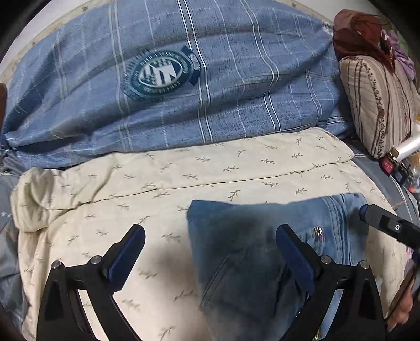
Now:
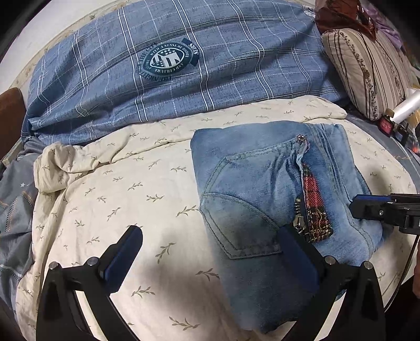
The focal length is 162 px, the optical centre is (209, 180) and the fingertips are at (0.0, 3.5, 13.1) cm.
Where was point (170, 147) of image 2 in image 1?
[159, 198]
